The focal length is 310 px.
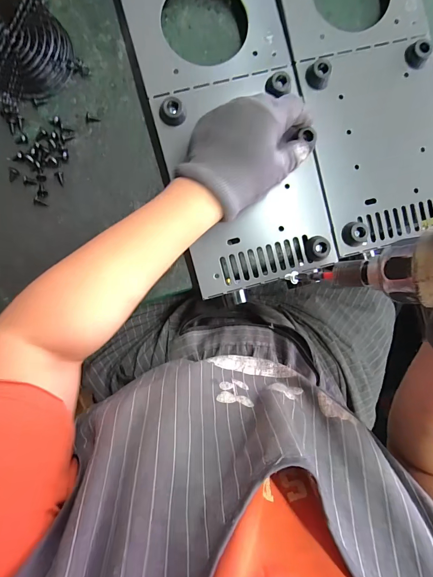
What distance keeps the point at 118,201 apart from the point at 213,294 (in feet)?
0.466

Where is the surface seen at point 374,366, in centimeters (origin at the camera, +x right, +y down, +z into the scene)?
(23.9, 12.0, 47.8)

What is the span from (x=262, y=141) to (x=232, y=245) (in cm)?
10.5

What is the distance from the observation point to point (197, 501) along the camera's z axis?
0.592ft

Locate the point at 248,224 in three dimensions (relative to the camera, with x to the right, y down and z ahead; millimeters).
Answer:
(33, -66, 328)

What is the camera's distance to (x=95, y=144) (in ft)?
1.076

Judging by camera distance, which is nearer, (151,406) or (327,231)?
(151,406)

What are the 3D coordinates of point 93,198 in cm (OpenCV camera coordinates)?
(-13.0, -9.5, 33.0)

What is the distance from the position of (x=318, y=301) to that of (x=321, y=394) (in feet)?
0.834

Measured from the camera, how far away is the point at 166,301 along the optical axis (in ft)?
1.593

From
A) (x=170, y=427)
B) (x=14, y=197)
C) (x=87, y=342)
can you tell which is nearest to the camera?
(x=170, y=427)

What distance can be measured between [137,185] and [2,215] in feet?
0.462

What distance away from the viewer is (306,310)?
1.678 ft

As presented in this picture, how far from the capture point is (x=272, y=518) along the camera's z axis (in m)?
0.190

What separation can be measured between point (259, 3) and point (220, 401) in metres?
0.386

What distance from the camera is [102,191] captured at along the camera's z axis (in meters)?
0.331

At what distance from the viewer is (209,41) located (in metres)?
0.341

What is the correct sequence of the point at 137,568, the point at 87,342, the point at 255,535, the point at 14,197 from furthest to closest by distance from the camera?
the point at 14,197, the point at 87,342, the point at 255,535, the point at 137,568

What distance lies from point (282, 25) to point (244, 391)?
0.364m

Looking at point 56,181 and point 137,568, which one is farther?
point 56,181

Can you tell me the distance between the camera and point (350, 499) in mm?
205

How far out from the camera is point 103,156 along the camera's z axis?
1.081ft
